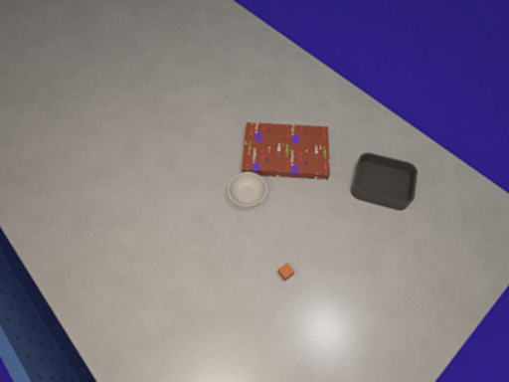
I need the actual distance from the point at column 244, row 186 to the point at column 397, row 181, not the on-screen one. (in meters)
0.360 meters
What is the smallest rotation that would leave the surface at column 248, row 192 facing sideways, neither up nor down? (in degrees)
90 deg
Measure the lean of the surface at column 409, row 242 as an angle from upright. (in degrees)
90 deg
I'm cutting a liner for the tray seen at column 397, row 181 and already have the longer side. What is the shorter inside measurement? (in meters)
0.102 meters
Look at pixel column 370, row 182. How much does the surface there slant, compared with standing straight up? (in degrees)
90 deg
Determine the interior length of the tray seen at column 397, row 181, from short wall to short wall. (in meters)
0.123 meters
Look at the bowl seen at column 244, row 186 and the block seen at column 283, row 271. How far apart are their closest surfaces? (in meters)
0.145 meters
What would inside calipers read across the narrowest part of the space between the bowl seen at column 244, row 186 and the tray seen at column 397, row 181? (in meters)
0.196 meters
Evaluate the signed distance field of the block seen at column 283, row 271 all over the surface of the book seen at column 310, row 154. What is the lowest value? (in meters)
0.217 meters
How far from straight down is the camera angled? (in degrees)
29 deg
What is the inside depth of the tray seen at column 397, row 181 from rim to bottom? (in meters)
0.029 meters
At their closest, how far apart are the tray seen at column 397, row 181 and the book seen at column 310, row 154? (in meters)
0.055 meters
